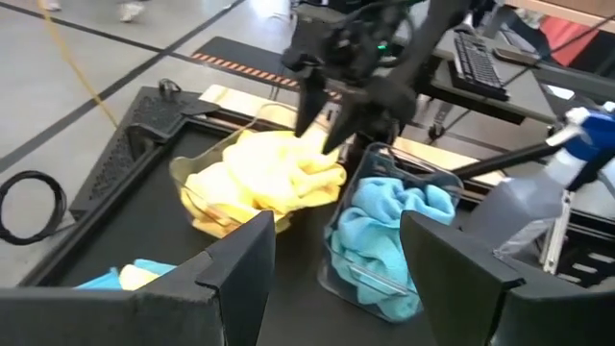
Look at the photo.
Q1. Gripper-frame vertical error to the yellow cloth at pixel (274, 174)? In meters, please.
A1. 0.085 meters down.

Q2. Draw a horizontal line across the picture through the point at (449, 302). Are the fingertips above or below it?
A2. Above.

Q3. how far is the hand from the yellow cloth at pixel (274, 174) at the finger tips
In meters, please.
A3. 0.314 meters.

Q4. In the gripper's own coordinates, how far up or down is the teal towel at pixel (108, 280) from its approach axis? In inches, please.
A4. 7.0 inches down.

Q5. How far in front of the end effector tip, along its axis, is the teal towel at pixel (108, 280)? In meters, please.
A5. 0.195 meters.

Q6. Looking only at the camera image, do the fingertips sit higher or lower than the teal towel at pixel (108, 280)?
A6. Higher.

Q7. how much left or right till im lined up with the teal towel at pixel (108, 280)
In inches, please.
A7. 9.6 inches to the left.

